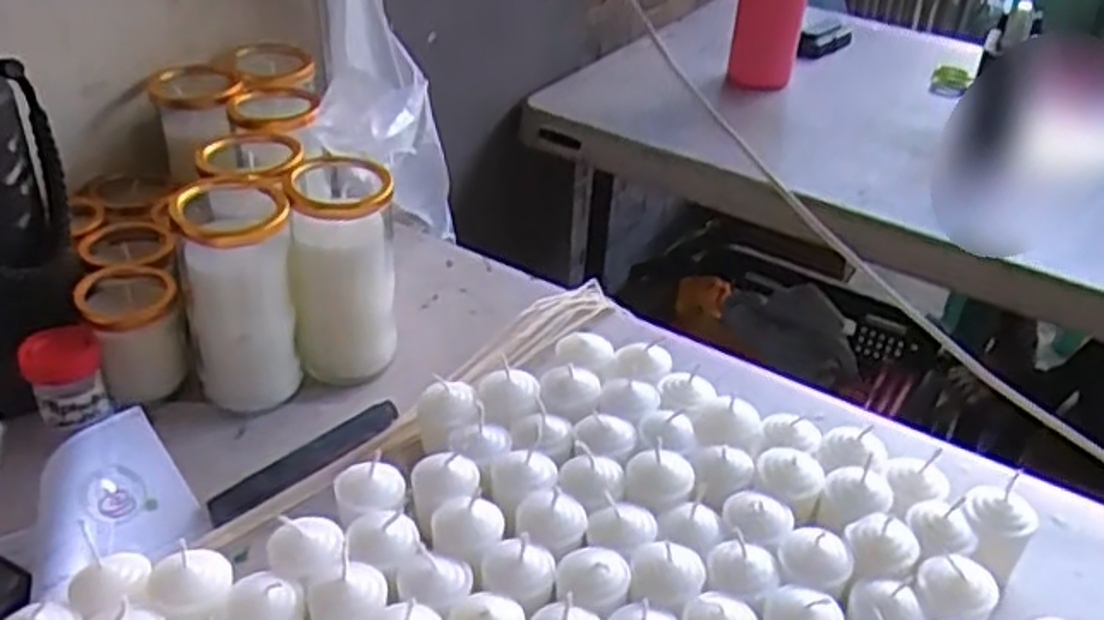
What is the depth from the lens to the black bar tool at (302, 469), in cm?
61.0
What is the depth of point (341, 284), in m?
0.641
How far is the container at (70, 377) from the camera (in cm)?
61.3
